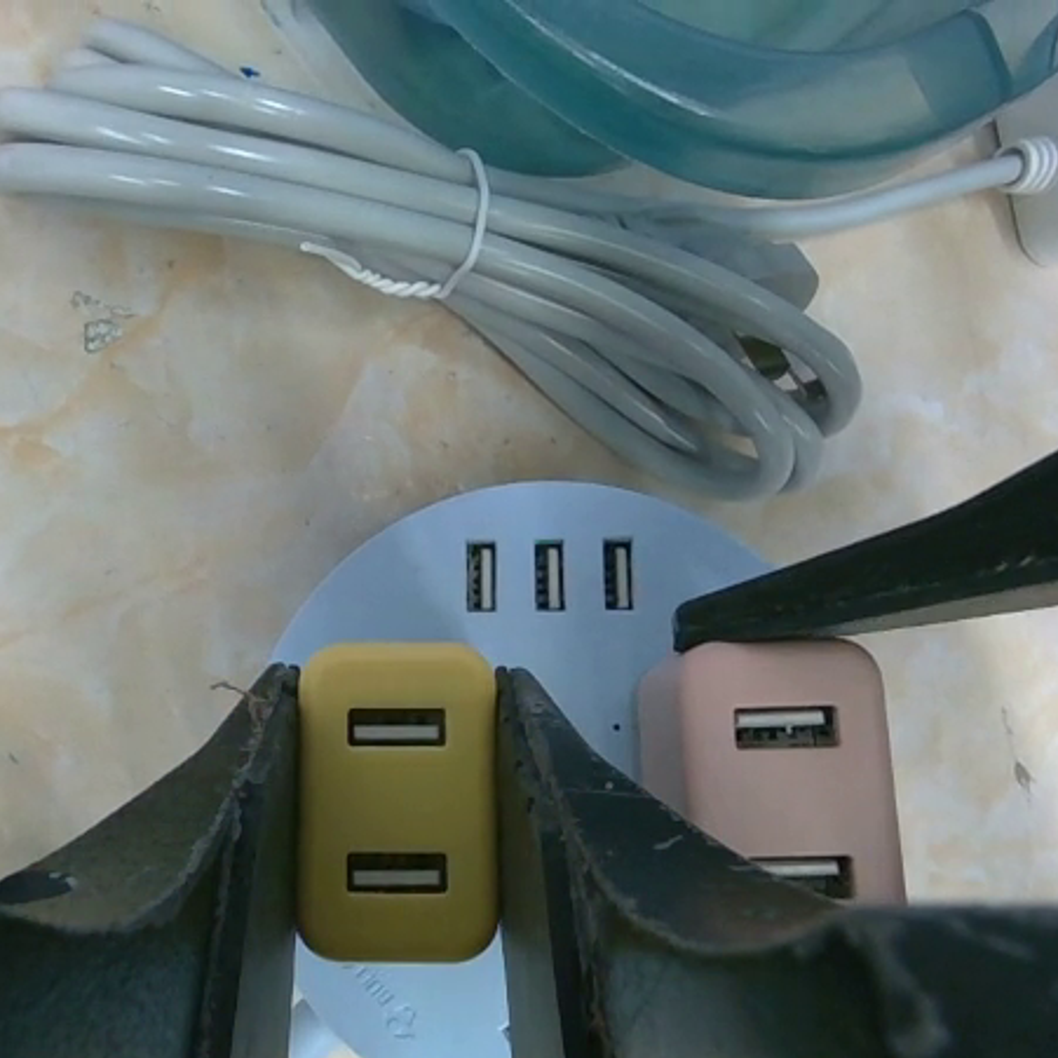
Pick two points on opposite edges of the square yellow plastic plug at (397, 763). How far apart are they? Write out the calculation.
True size ~ 3.9 cm
Edges: (397, 643), (397, 960)
Size in the image = 960 - 643 = 317 px
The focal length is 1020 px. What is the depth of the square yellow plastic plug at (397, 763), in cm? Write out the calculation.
Distance = focal length * true size / size in the image = 1020 * 3.9 / 317 = 12.5 cm
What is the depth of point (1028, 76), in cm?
15.7
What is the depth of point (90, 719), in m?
0.191
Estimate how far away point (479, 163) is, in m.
0.185
